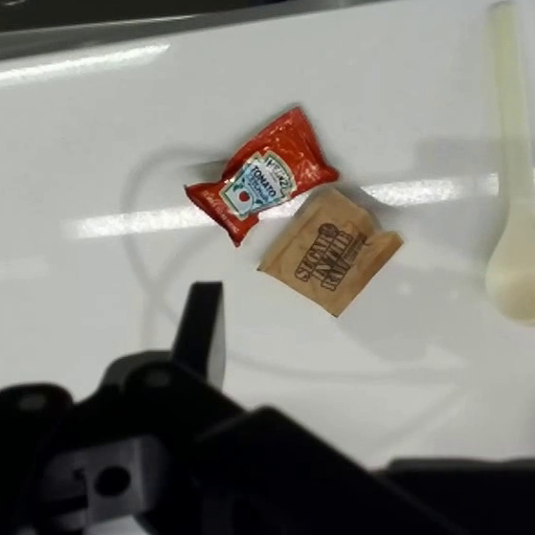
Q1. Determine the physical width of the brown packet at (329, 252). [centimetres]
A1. Maybe 4.8 centimetres.

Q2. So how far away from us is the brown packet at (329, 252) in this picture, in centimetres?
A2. Depth: 33.8 centimetres.

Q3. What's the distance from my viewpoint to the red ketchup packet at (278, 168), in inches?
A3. It's about 12.7 inches away.

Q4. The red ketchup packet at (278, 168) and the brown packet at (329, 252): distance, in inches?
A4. Somewhere around 1.9 inches.

